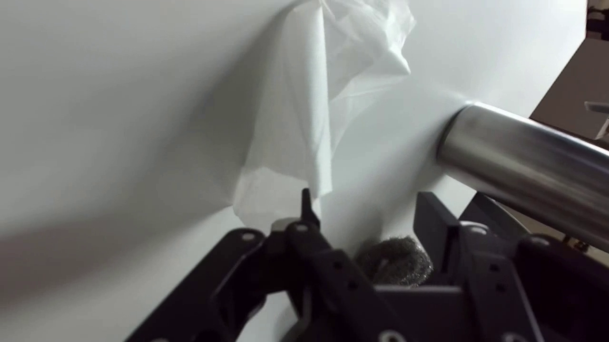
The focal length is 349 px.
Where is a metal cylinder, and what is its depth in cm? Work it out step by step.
Pixel: (528, 161)
Edges: (518, 207), (554, 130)
Size in the image = sqrt((554 - 518)^2 + (207 - 130)^2) = 85 px
Physical size: about 8.7 cm
Distance from the camera = focal length * physical size / size in the image = 349 * 8.7 / 85 = 35.7 cm
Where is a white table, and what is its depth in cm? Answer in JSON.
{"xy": [119, 109], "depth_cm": 17.7}
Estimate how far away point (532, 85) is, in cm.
50.7
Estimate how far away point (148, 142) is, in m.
0.194
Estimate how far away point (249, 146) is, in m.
0.239
